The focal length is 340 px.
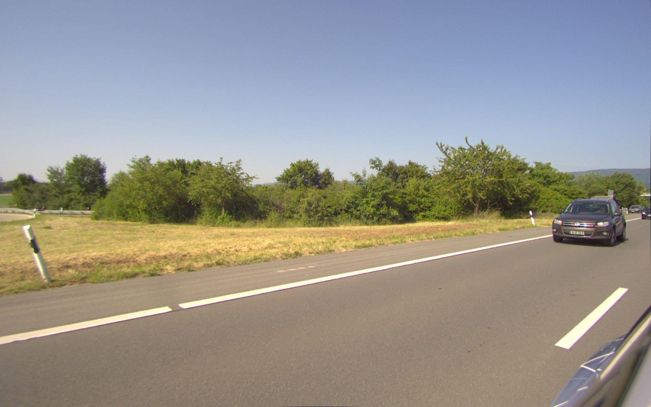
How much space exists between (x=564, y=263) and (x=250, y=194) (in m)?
32.9

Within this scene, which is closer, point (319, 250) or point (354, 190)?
point (319, 250)

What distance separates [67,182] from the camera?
2645 inches

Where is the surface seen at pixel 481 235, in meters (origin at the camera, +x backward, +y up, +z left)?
(-15.12, -1.57, -7.22)

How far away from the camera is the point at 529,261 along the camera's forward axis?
8.52 metres

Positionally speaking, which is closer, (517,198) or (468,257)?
(468,257)

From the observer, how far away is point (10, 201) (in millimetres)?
69202

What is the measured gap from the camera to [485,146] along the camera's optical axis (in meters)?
33.6

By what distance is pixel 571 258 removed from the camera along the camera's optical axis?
8.95 meters

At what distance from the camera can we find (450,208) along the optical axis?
38.8 metres

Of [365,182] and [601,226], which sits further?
[365,182]

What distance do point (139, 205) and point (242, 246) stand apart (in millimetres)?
32043

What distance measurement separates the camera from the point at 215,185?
102ft

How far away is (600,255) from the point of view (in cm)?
949

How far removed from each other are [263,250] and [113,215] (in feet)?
118

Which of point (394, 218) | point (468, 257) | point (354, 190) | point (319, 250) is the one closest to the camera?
point (468, 257)

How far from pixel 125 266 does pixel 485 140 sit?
3424 centimetres

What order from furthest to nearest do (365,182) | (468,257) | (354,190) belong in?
1. (354,190)
2. (365,182)
3. (468,257)

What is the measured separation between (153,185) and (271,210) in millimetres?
12176

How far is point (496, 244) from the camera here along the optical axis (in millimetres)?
11748

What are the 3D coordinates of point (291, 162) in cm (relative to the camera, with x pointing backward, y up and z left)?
(-5910, 630, 531)

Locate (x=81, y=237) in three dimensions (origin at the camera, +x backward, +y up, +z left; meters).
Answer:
(-19.95, -2.16, 14.20)

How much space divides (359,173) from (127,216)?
86.5ft
